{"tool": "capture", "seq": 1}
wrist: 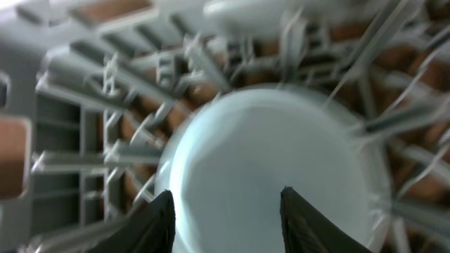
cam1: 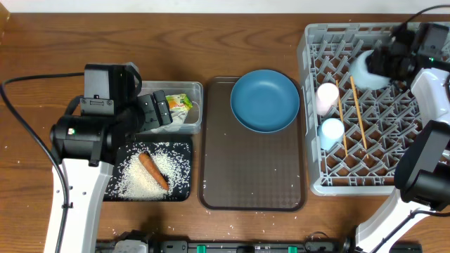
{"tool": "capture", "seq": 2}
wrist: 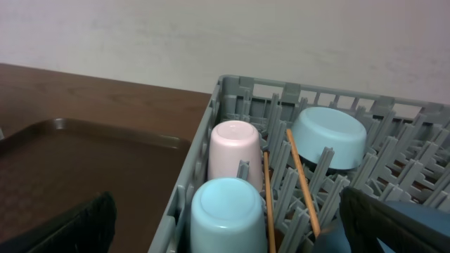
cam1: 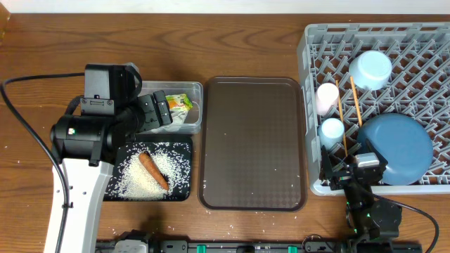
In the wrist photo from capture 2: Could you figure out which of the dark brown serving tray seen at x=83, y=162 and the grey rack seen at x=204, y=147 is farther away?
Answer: the dark brown serving tray
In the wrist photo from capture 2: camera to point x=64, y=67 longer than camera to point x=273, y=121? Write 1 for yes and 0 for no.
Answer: 1
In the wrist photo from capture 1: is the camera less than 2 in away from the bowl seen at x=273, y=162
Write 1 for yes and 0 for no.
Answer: 0
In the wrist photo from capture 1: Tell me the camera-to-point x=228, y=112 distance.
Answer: 5.0 in
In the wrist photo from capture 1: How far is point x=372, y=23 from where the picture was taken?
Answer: 6.7 in
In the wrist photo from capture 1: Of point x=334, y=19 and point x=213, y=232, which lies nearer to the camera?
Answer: point x=213, y=232
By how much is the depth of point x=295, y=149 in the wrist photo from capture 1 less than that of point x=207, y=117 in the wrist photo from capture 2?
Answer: 7.4 in
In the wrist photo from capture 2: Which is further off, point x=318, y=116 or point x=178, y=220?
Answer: point x=318, y=116
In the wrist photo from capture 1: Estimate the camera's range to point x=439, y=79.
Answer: 6.4 in
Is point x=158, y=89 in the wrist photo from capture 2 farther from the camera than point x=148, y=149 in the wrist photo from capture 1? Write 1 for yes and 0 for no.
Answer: 1
